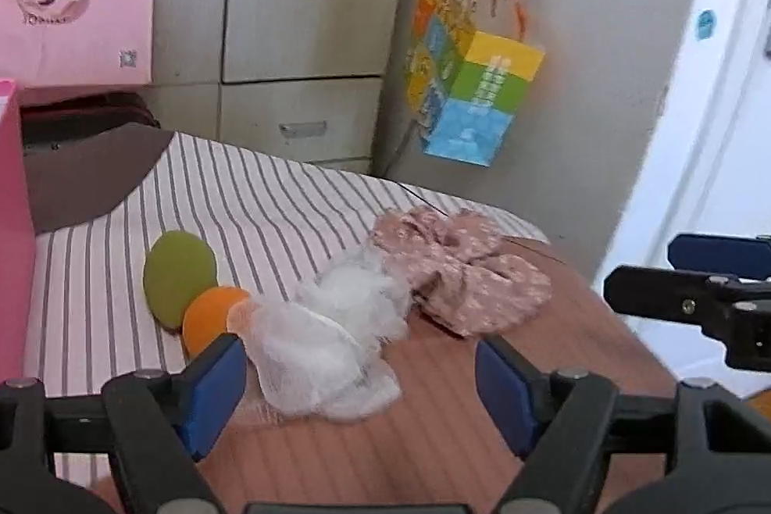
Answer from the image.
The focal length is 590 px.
Operator: Estimate the flowery pink cloth's real width, not how big it looks in the image. (Unit: cm)
Robot: 9.5 cm
Operator: Which sits further from the lens, the flowery pink cloth or the orange ball near (207, 314)?
Robot: the flowery pink cloth
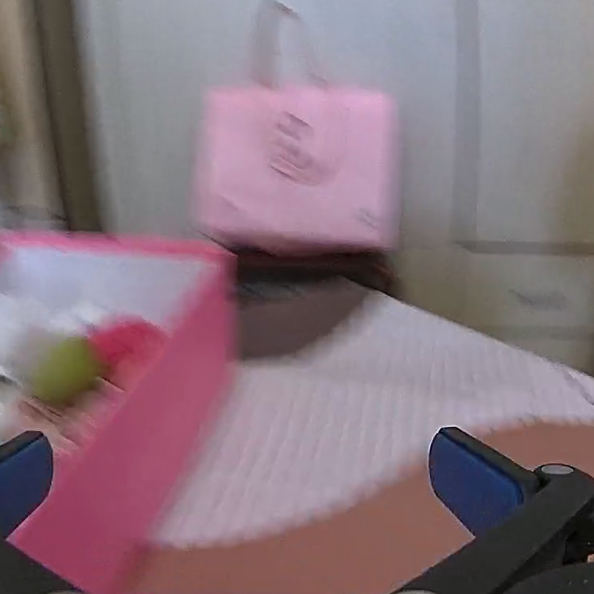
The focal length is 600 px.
Operator: Estimate the green soft ball's real width, not how big it looks in the image. (Unit: cm)
Robot: 3.5 cm
